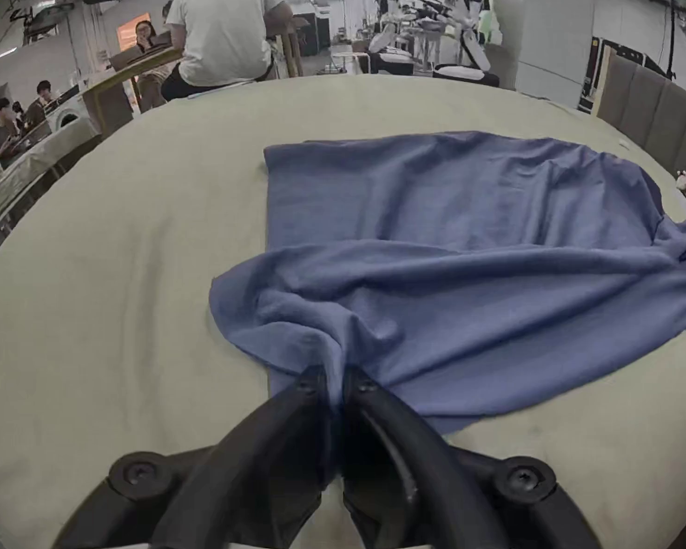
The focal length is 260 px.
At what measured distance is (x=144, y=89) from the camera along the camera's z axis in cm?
149.3

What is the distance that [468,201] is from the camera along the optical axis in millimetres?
211

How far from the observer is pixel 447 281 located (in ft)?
0.531

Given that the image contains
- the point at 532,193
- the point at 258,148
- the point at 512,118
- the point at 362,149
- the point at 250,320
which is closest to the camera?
the point at 250,320

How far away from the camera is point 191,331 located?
152mm

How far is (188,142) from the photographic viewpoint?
1.258 feet

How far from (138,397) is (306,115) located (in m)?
0.474

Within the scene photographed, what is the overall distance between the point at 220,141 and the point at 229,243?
0.887 ft

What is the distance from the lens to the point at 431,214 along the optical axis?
0.204 m

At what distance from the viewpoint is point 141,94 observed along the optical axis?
4.978ft

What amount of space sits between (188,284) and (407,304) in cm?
15.7

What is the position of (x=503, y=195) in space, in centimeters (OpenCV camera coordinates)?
(15.2, -7.2, 21.3)

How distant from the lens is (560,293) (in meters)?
0.150

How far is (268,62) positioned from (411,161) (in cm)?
121.6

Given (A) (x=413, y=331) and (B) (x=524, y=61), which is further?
(B) (x=524, y=61)

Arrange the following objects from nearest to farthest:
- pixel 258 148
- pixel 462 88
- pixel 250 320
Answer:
pixel 250 320, pixel 258 148, pixel 462 88

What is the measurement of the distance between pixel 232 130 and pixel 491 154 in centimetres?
41.4

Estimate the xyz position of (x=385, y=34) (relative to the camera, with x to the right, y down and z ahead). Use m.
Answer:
(0.588, -2.993, 2.382)

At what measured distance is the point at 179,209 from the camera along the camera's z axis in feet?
0.793

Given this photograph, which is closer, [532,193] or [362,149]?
[532,193]

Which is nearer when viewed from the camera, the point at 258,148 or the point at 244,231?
the point at 244,231

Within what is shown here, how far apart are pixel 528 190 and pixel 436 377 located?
208 mm

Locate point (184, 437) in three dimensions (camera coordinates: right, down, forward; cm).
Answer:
(-8.4, 9.1, 11.0)
